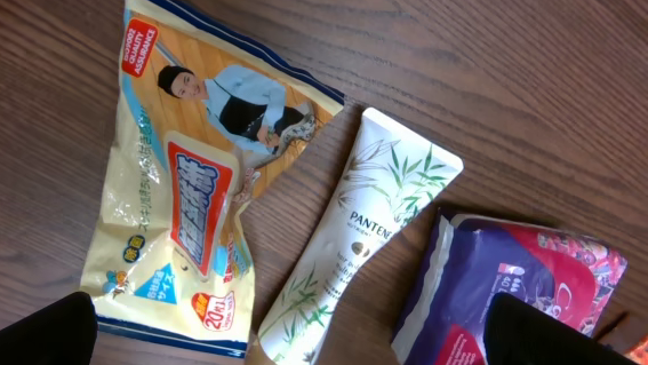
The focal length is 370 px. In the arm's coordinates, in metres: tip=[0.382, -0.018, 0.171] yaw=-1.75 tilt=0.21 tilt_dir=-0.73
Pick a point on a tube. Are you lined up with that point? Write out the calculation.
Tube: pixel (400, 171)
Spot straight below the gripper: (257, 178)
Offset right in the picture ≈ 0.092 m
Offset up in the picture ≈ 0.000 m
Picture right, in the arm's axes = (cos(yaw), sin(yaw)) = (cos(-1.75), sin(-1.75)) = (-0.178, -0.984)
Picture up, in the arm's axes = (-sin(yaw), cos(yaw)) = (0.984, -0.178)
Move = offset right · picture right + offset up · picture up = 0.092 · (-0.178, -0.984) + 0.000 · (0.984, -0.178) = (-0.016, -0.091) m
New position = tip + move = (0.382, -0.018) + (-0.016, -0.091) = (0.366, -0.109) m
Length of the move = √((-0.016)² + (-0.091)²) = 0.092 m
Lined up (within 0.02 m)? 0.092 ≥ 0.02, so no
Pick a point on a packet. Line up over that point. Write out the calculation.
Packet: pixel (225, 111)
Spot straight below the gripper: (257, 178)
Offset right in the picture ≈ -0.018 m
Offset up in the picture ≈ 0.041 m
Picture right, in the arm's axes = (cos(yaw), sin(yaw)) = (cos(-1.75), sin(-1.75)) = (-0.178, -0.984)
Picture up, in the arm's axes = (-sin(yaw), cos(yaw)) = (0.984, -0.178)
Move = offset right · picture right + offset up · picture up = -0.018 · (-0.178, -0.984) + 0.041 · (0.984, -0.178) = (0.044, 0.010) m
New position = tip + move = (0.382, -0.018) + (0.044, 0.010) = (0.426, -0.008) m
Length of the move = √(0.044² + 0.010²) = 0.045 m
Lined up already (within 0.02 m)? 0.045 ≥ 0.02, so no
